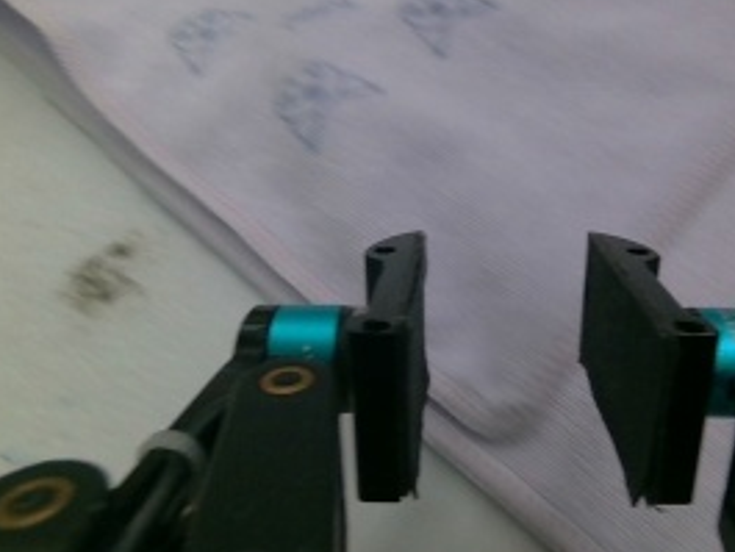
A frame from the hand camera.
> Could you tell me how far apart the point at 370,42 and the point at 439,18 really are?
0.026 m
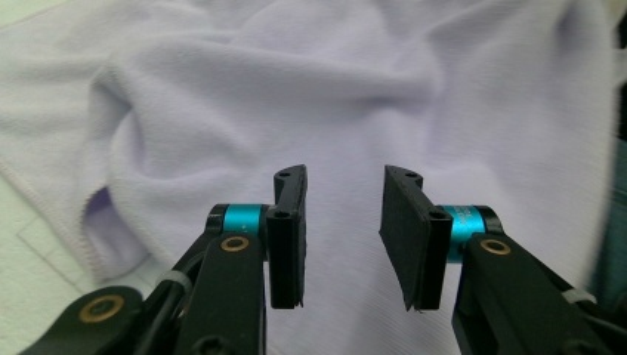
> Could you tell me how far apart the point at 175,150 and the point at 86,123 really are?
0.067 m
